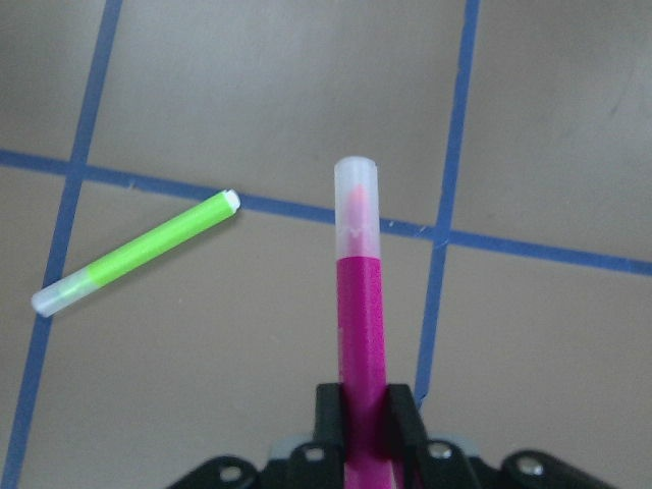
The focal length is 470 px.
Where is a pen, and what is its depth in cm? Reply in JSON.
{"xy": [57, 295], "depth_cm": 27.9}
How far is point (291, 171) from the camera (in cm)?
31.0
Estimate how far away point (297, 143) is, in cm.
31.3
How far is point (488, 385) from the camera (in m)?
0.309
